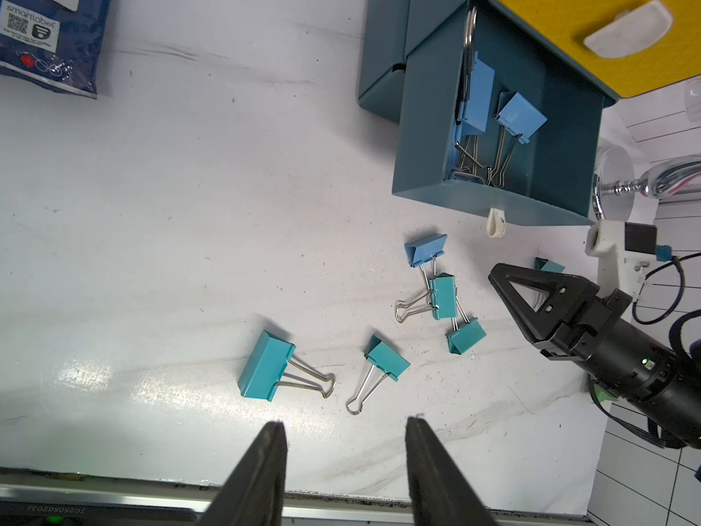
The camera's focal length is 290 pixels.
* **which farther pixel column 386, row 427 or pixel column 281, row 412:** Pixel column 386, row 427.
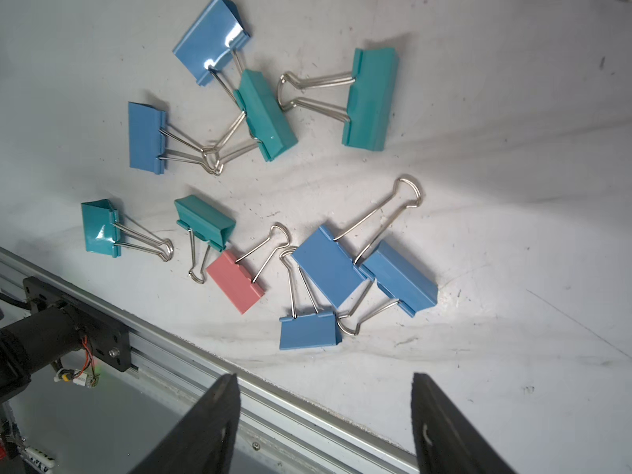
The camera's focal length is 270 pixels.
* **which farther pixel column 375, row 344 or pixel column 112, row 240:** Pixel column 112, row 240.
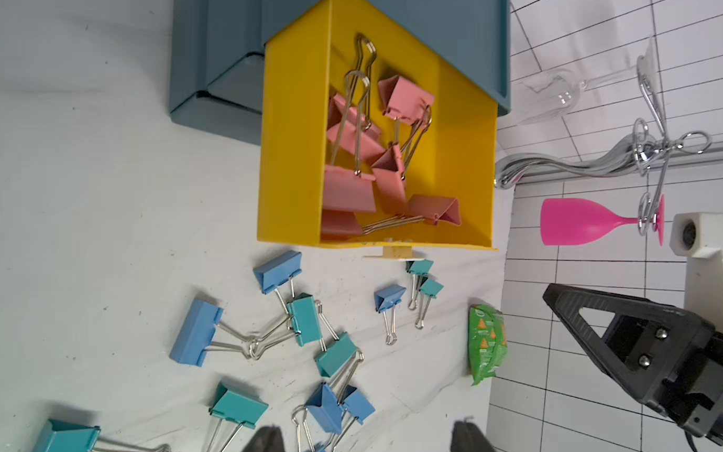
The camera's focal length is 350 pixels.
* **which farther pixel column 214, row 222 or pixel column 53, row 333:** Pixel column 214, row 222.
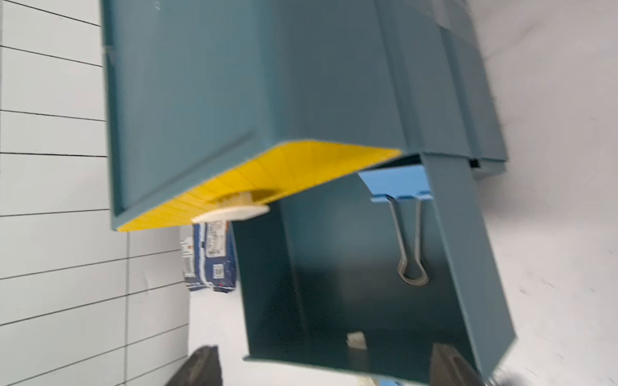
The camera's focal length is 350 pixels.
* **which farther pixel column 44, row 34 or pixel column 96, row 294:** Pixel column 96, row 294.
